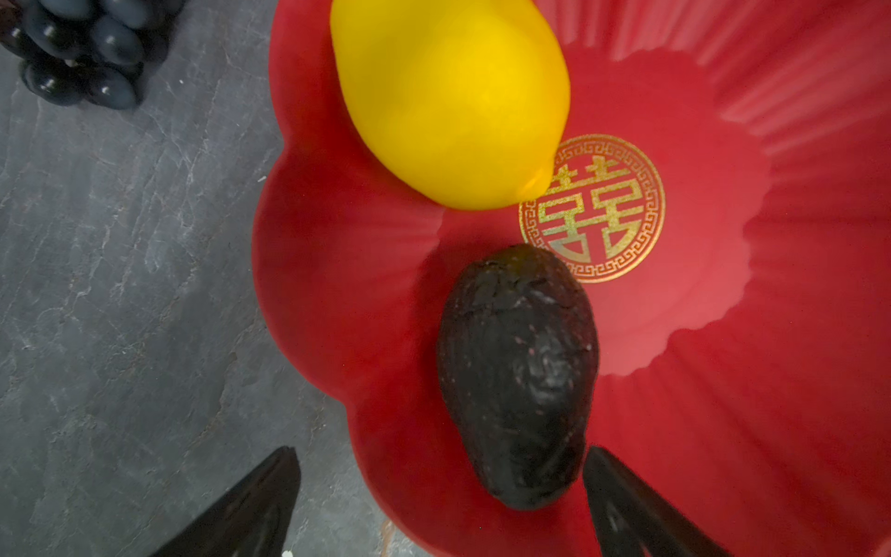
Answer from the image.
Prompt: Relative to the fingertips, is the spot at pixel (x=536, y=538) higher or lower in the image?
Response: Lower

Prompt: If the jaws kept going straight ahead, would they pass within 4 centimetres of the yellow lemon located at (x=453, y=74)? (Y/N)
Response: N

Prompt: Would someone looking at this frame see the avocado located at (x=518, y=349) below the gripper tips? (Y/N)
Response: N

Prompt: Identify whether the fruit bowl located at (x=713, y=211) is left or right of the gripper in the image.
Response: Right

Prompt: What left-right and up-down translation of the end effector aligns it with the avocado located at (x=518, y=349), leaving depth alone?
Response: Right by 2.2 centimetres; up by 3.1 centimetres

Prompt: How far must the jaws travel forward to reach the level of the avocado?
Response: 1.0 centimetres

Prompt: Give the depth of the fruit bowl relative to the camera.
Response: 12.8 centimetres

